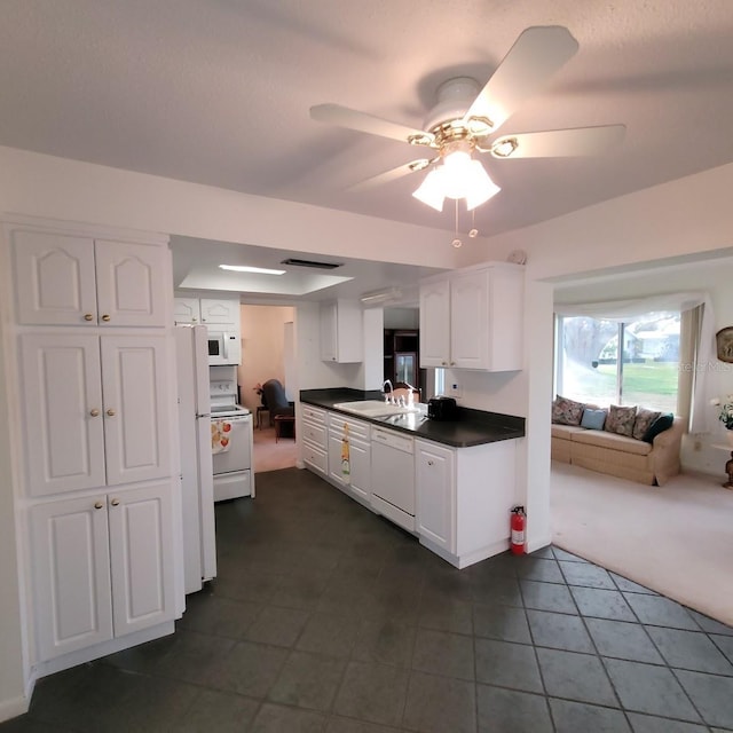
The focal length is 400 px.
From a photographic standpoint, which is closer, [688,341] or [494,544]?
[494,544]

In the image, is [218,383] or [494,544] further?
[218,383]

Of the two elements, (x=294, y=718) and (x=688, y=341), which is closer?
(x=294, y=718)

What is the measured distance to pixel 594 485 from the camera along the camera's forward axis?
4.36 meters

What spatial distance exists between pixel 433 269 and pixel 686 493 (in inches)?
141

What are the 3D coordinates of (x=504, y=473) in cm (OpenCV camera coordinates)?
(104, 81, 300)

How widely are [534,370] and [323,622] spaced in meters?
2.19

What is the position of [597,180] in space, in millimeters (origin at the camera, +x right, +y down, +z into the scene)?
(1254, -1011, 2154)

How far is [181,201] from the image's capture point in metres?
2.17

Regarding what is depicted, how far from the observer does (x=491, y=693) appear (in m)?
1.79

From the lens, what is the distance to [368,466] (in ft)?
12.1

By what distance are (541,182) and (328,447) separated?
129 inches

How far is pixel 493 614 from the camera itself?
2312 mm

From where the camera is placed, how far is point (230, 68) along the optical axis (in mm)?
1289

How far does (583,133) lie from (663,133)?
815 millimetres

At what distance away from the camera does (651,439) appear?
14.5 feet

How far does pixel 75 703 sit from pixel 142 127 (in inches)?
99.3

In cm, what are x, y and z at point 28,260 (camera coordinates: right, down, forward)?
(-153, -48, 179)

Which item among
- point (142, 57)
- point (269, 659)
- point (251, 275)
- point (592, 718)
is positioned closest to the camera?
point (142, 57)

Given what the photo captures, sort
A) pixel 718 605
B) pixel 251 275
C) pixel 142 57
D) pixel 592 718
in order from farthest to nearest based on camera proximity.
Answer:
pixel 251 275 → pixel 718 605 → pixel 592 718 → pixel 142 57

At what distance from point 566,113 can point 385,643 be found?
2.60 meters

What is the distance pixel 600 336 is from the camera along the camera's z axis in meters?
5.73

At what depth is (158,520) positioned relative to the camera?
2133 millimetres
